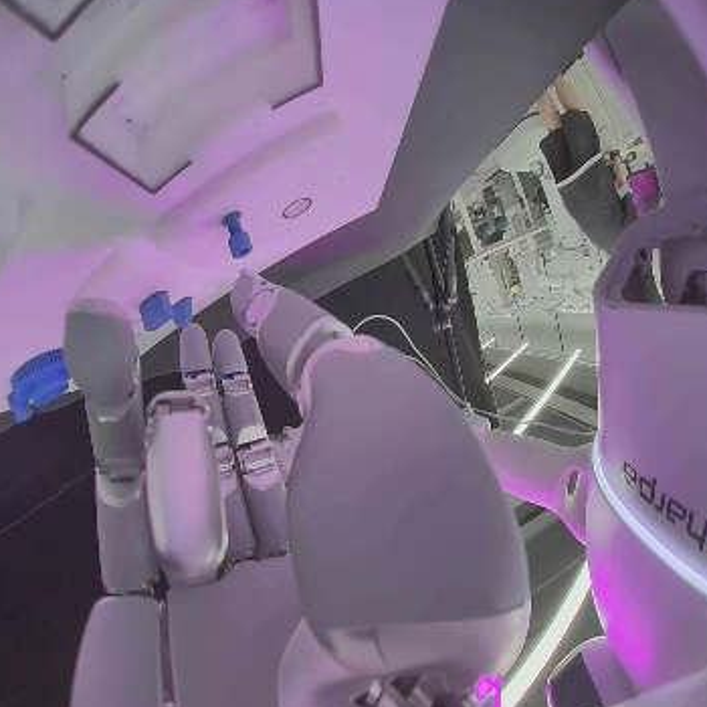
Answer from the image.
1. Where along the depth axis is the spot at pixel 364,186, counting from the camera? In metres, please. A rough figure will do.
Its depth is about 0.20 metres.
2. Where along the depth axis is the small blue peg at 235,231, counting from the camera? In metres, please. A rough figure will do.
Its depth is about 0.14 metres.
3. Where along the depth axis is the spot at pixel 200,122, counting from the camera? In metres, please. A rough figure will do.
Its depth is about 0.06 metres.
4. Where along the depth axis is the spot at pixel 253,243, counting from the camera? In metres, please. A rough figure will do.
Its depth is about 0.19 metres.
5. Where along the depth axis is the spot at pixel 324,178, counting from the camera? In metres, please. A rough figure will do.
Its depth is about 0.16 metres.
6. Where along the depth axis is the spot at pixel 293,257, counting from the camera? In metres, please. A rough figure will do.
Its depth is about 0.28 metres.
